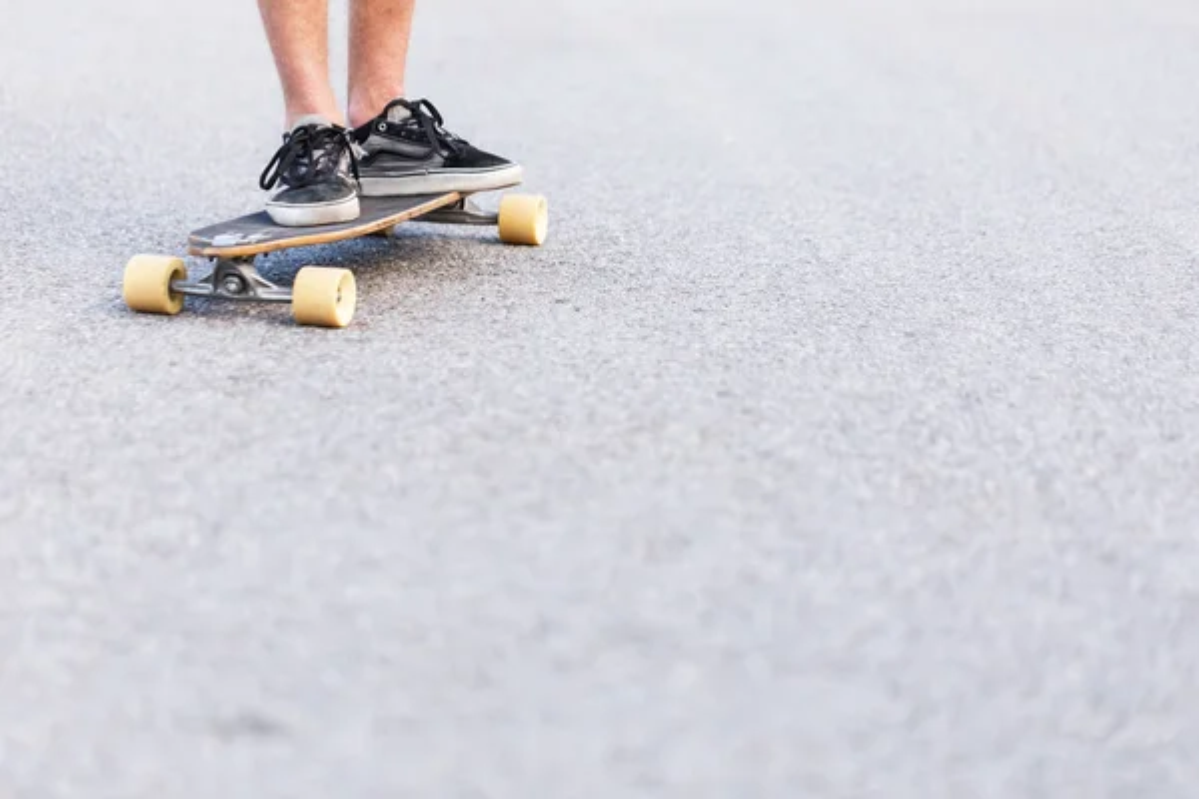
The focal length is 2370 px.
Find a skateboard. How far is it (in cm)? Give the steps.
Location: (310, 280)
Edges: (122, 292), (546, 208)
Span in pixels = sqrt((546 - 122)**2 + (292 - 208)**2) = 432 px
Actual span ~ 49.7 cm
Depth = focal length * actual span / span in pixels = 2370 * 49.7 / 432 = 272.7 cm
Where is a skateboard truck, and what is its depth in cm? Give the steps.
Location: (232, 282)
Edges: (172, 280), (290, 290)
Span in pixels = sqrt((290 - 172)**2 + (290 - 280)**2) = 118 px
Actual span ~ 13.6 cm
Depth = focal length * actual span / span in pixels = 2370 * 13.6 / 118 = 273.2 cm
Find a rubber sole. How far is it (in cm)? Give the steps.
Location: (440, 182)
Edges: (362, 188), (522, 176)
Span in pixels = sqrt((522 - 362)**2 + (188 - 176)**2) = 160 px
Actual span ~ 20.4 cm
Depth = focal length * actual span / span in pixels = 2370 * 20.4 / 160 = 302.2 cm
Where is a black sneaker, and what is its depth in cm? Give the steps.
Location: (424, 156)
Edges: (354, 136), (520, 178)
Span in pixels = sqrt((520 - 354)**2 + (178 - 136)**2) = 171 px
Actual span ~ 21.8 cm
Depth = focal length * actual span / span in pixels = 2370 * 21.8 / 171 = 302.1 cm
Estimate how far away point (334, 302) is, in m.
2.653
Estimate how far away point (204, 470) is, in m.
2.274
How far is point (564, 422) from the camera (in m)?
2.389
